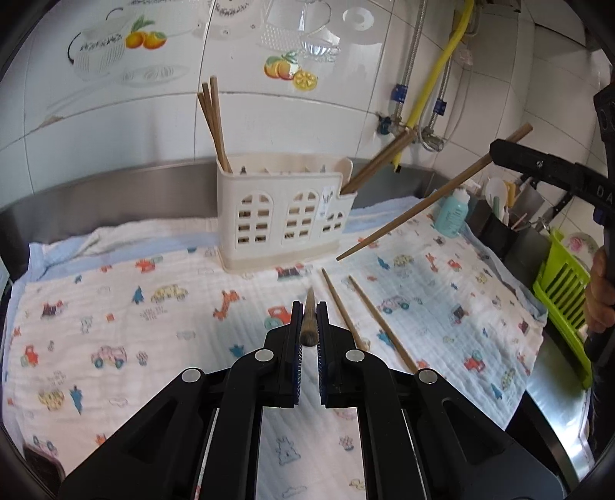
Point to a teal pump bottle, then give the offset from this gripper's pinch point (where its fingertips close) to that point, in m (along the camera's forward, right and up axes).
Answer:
[453,213], offset (0.379, 0.357, 0.123)

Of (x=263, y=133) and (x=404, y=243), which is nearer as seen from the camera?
(x=263, y=133)

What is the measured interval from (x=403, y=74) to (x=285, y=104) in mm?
290

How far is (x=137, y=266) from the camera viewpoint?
0.274 metres

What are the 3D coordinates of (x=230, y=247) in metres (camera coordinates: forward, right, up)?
(0.289, -0.101, 0.002)

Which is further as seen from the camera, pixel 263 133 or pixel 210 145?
pixel 263 133

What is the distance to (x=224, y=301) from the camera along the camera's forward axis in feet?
0.890

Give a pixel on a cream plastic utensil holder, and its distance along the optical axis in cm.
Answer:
(286, 215), 29.1 cm

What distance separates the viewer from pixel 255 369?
7.1cm

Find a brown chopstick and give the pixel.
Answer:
[309,319]

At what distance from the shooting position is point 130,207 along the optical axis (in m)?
0.291

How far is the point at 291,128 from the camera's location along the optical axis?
38.2 centimetres

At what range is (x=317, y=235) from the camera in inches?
13.60

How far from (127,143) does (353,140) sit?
1.399 feet

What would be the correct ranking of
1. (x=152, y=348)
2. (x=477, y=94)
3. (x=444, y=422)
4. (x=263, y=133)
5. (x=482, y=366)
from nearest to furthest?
(x=444, y=422)
(x=152, y=348)
(x=482, y=366)
(x=263, y=133)
(x=477, y=94)

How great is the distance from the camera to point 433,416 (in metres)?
0.047

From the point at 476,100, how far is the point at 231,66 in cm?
62.8

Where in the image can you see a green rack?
(565, 289)

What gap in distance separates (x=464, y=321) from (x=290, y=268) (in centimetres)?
29.5

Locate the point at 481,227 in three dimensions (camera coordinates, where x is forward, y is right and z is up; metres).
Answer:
(0.530, 0.475, 0.060)

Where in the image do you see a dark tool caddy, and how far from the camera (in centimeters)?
(496, 226), 47.8 centimeters

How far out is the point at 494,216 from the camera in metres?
0.482
